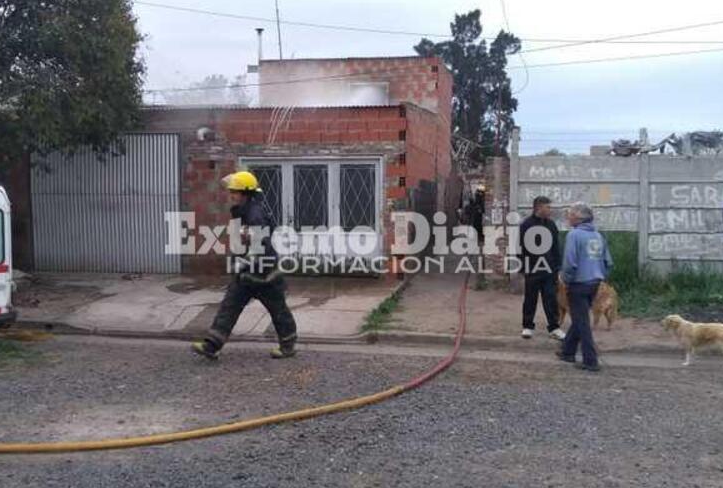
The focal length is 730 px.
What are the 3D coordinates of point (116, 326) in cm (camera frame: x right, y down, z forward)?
(-313, 105, 939)

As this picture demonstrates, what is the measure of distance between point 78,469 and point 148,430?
2.52ft

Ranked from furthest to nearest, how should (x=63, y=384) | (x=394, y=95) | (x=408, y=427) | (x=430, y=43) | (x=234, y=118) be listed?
(x=430, y=43)
(x=394, y=95)
(x=234, y=118)
(x=63, y=384)
(x=408, y=427)

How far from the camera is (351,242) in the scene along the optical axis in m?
12.2

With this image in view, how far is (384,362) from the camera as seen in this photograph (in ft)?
25.2

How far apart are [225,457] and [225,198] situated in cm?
805

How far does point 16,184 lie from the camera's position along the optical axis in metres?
12.6

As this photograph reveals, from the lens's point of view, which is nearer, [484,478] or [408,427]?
[484,478]

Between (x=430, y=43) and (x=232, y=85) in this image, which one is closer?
(x=232, y=85)

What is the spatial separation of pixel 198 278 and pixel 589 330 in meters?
6.99

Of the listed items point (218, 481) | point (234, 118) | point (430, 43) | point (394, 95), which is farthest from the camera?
point (430, 43)

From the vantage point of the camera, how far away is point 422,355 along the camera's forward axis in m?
8.11

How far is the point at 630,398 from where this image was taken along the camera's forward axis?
20.8 feet

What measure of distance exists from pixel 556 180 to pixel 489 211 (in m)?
1.16

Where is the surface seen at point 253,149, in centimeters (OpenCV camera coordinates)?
(-181, -158, 1230)

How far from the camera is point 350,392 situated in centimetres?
637

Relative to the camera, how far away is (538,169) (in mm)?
11238

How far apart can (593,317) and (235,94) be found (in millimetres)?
17168

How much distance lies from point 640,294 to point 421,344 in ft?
12.2

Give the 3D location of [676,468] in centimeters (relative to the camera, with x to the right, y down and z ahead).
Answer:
(200, 142, 467)

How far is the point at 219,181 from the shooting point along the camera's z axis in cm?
1241

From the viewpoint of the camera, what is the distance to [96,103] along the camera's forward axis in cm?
1054
